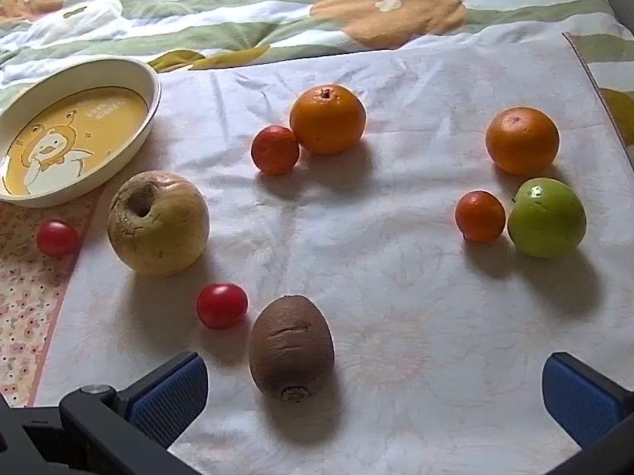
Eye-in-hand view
Depth to the cherry tomato seen at (x=221, y=303), please. Tell me briefly.
Looks like 31.7 cm.
How wide must the gripper open to fit around the kiwi? Tell me briefly.
4.9 cm, roughly.
I need to know which is nearer the camera, the green apple seen at (x=545, y=221) or the bowl. Tell me briefly.
The nearer one is the green apple.
i need the depth for the kiwi
Tell me briefly.
I'd estimate 28.8 cm.
